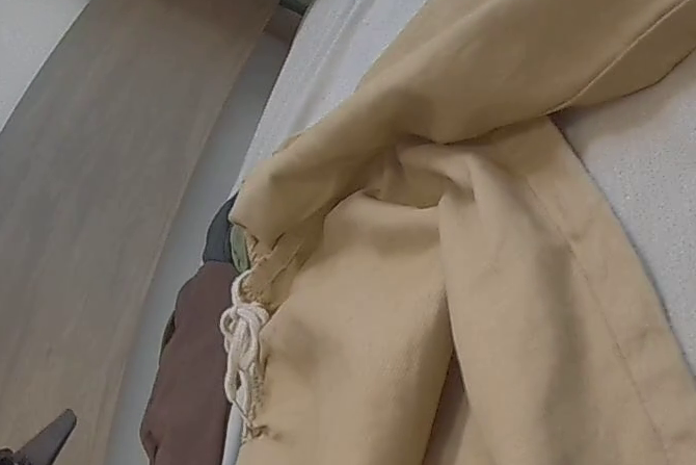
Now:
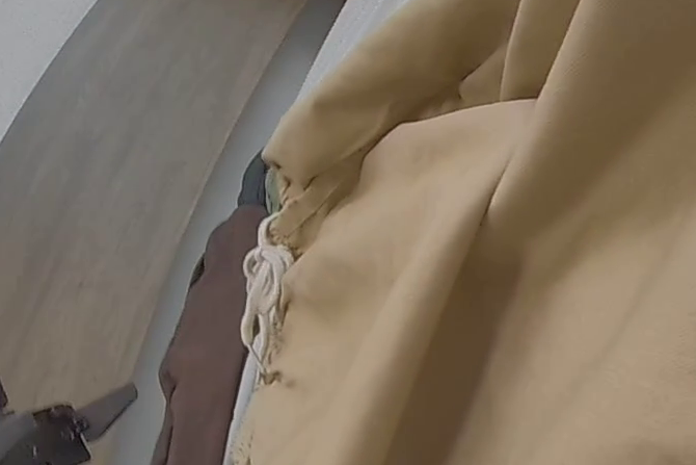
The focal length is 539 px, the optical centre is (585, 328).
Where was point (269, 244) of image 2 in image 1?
[243, 303]
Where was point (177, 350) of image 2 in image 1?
[156, 410]
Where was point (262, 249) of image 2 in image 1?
[237, 307]
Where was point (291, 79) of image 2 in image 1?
[241, 130]
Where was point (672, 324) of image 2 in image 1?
[625, 353]
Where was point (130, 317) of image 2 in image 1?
[101, 381]
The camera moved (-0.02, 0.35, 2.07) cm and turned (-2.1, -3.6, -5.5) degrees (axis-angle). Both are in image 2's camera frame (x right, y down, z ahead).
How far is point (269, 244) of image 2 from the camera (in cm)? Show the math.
Match in image 1: (243, 303)
Lens distortion: too large to triangulate
Depth ≈ 34.7 cm
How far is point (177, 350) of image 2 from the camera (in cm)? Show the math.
Match in image 1: (156, 410)
Lens distortion: too large to triangulate
Depth ≈ 47.0 cm
